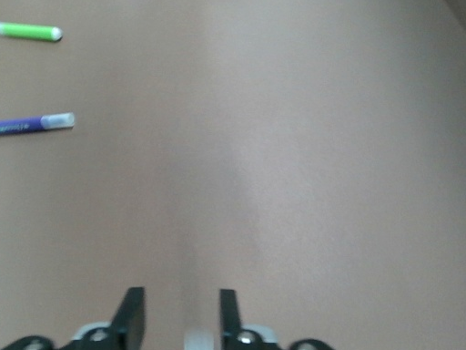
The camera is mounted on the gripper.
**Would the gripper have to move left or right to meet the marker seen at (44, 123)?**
left

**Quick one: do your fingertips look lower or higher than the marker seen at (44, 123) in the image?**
lower

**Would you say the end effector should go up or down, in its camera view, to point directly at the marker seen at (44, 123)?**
up

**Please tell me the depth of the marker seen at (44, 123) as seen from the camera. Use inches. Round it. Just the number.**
16

